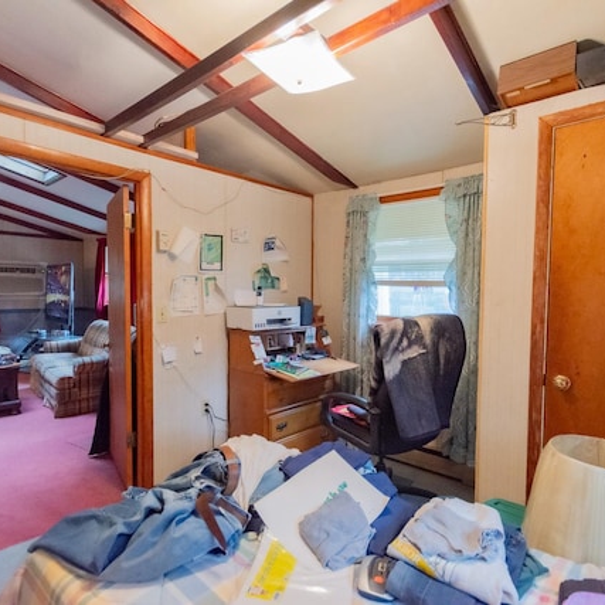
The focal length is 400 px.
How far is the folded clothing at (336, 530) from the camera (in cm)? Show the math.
Opposite edges: (318, 506), (360, 560)
Physical size ~ 18.5 cm
Apparent size = sqrt((360 - 318)**2 + (560 - 506)**2) = 68 px
Distance = focal length * physical size / apparent size = 400 * 18.5 / 68 = 108.8 cm
